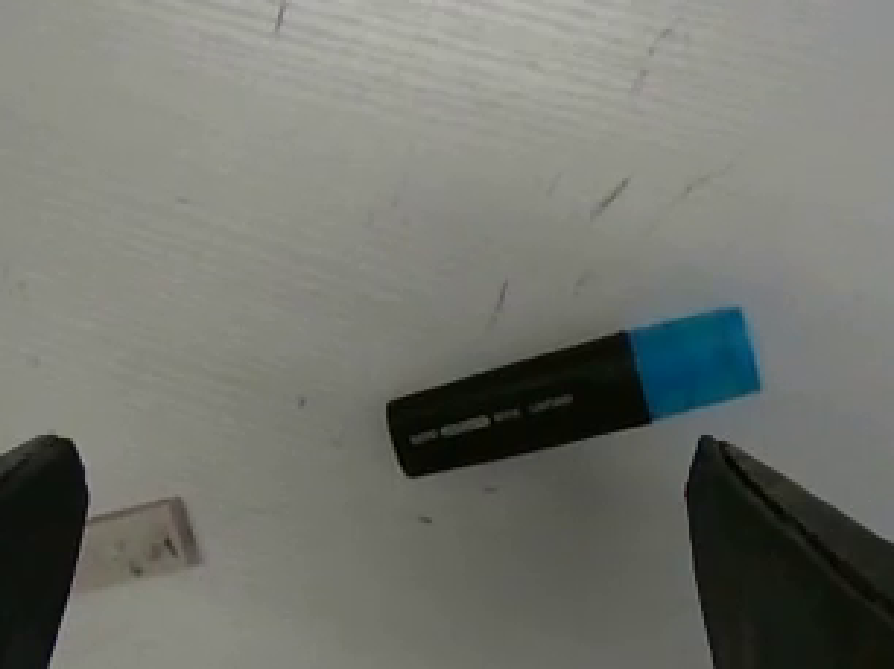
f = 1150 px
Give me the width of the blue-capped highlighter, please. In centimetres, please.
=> 2.6 cm
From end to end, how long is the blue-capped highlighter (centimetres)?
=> 10.3 cm
